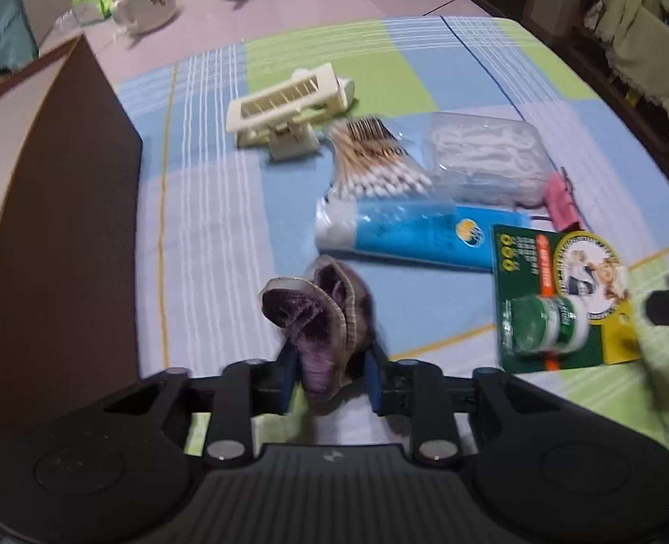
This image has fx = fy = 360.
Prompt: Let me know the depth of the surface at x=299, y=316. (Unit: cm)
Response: About 14.4 cm.

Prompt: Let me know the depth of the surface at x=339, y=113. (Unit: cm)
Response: About 26.4 cm.

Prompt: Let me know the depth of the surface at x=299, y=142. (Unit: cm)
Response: About 23.8 cm.

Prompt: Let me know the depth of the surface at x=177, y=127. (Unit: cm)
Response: About 27.1 cm.

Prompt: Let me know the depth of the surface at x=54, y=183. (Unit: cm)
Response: About 13.7 cm.

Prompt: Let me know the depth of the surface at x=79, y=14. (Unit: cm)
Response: About 41.5 cm.

